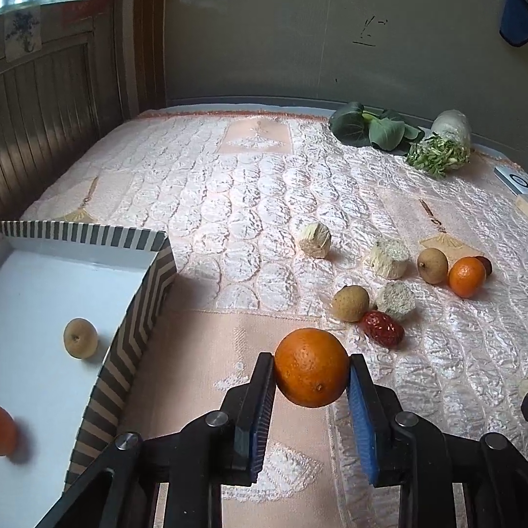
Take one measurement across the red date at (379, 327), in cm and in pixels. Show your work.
Physical size ≈ 2.8 cm
Edges: (363, 316), (401, 341)
Apparent size = √((401 − 363)² + (341 − 316)²) = 45 px
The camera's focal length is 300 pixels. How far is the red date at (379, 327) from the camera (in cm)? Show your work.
Distance = focal length × physical size ÷ apparent size = 300 × 2.8 ÷ 45 = 18.7 cm
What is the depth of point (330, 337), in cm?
11.7
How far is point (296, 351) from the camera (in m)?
0.11
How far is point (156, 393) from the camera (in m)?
0.15
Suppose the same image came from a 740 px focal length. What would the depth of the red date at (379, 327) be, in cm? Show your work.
Distance = focal length × physical size ÷ apparent size = 740 × 2.8 ÷ 45 = 46.0 cm
